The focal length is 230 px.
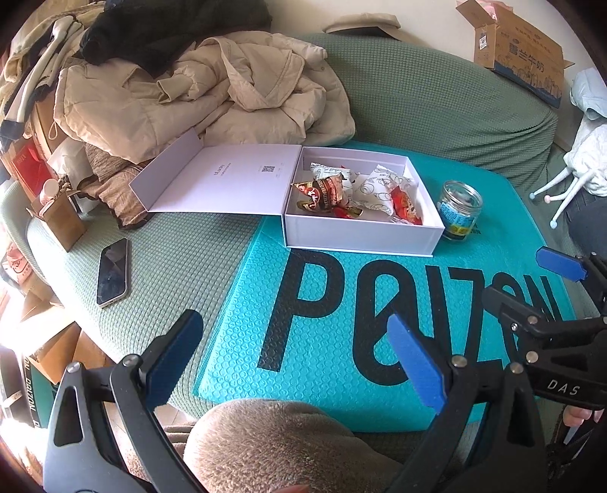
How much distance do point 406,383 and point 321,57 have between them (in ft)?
2.142

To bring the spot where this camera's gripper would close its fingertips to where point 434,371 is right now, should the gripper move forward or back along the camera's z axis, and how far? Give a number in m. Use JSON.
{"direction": "back", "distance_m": 0.068}

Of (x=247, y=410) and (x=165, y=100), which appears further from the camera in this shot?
(x=165, y=100)

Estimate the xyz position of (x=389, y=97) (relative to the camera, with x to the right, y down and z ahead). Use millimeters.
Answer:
(248, -392, 499)

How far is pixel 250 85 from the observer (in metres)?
0.396

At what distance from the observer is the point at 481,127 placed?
43.7 centimetres

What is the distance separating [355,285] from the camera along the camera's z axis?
0.285m

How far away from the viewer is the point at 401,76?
44.7 cm

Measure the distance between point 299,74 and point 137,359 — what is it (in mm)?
621

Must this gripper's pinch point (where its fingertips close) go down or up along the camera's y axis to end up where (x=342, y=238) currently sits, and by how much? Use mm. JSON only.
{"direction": "up", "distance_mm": 42}

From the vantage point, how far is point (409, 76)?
1.433ft

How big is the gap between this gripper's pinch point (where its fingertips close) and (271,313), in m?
0.140

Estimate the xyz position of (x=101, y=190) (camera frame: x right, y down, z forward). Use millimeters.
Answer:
(-442, -120, 381)

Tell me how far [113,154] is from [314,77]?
0.518m

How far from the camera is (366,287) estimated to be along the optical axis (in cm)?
28.2

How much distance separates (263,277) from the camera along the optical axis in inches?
11.68

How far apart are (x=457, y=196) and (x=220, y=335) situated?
37.7cm

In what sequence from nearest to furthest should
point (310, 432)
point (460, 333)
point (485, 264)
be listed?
point (310, 432)
point (460, 333)
point (485, 264)

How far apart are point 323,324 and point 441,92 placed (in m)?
0.628

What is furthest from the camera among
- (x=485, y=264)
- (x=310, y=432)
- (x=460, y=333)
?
(x=485, y=264)

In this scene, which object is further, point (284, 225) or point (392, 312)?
point (284, 225)

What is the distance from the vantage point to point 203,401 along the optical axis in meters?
0.190

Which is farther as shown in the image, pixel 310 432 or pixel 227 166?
pixel 227 166

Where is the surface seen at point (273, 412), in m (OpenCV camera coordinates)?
(-0.016, 0.114, 0.127)

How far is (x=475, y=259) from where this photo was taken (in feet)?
0.978

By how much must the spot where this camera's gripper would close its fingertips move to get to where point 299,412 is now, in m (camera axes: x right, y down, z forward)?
(0.002, 0.085, 0.004)

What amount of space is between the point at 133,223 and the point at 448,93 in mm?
809
